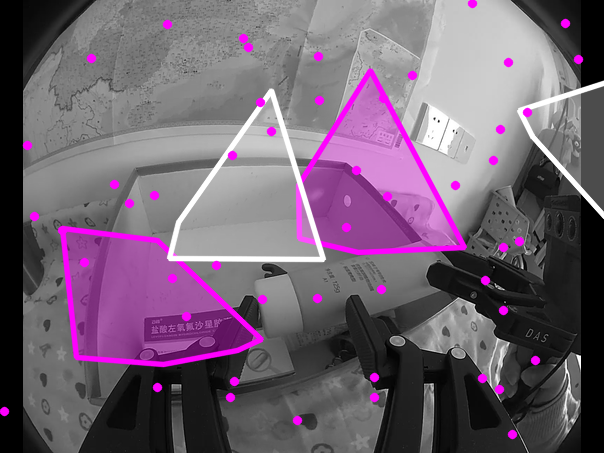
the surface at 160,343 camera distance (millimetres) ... 127
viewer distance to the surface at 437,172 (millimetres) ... 423
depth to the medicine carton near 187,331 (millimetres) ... 141
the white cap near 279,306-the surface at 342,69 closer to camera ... white cap near 279,306
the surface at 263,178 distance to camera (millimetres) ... 271
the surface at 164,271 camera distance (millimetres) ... 221
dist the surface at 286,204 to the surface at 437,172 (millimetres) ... 382
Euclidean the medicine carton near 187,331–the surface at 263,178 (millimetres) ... 206
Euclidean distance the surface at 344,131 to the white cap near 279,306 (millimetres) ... 287
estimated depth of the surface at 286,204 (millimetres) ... 318
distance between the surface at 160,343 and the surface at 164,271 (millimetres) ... 120
